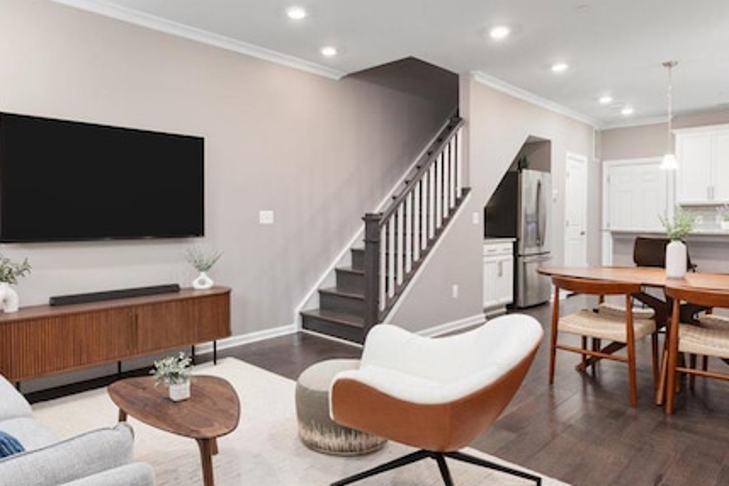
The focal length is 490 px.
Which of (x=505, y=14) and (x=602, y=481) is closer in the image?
(x=602, y=481)

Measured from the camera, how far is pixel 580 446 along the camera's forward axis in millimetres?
2855

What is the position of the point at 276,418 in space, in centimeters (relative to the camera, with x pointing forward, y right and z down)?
(300, -55, 106)

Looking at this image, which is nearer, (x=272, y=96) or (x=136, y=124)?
(x=136, y=124)

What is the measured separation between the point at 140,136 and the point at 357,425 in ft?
9.44

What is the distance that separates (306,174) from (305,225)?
0.54 meters

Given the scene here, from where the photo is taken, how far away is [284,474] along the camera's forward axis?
7.83 feet

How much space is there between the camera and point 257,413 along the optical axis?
306 centimetres

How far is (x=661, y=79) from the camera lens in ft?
18.8

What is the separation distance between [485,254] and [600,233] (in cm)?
354

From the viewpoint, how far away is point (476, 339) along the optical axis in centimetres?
249

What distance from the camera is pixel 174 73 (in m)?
3.93

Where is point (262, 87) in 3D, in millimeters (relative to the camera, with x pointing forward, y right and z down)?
(4605, -997, -1507)

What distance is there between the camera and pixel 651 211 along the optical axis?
7933 millimetres

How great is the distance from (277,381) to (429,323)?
196 cm

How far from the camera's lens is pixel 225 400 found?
2237 millimetres

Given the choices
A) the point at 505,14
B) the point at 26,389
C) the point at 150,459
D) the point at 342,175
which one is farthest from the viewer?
the point at 342,175

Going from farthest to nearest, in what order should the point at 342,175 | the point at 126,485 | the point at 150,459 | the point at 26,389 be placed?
1. the point at 342,175
2. the point at 26,389
3. the point at 150,459
4. the point at 126,485

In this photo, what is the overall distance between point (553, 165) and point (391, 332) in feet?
17.4

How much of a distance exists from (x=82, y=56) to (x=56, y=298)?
177cm

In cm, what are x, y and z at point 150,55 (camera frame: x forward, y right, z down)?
(376, -174, -152)

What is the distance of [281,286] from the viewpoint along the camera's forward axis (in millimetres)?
4938

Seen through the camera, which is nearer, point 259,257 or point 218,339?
point 218,339
